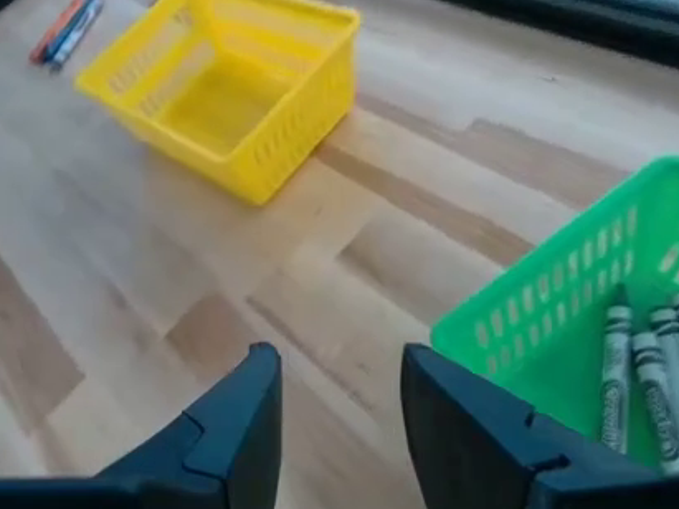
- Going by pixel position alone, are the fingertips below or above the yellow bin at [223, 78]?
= below
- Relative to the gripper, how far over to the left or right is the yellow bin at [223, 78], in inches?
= 2.5 to the left
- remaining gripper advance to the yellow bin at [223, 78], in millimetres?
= 308
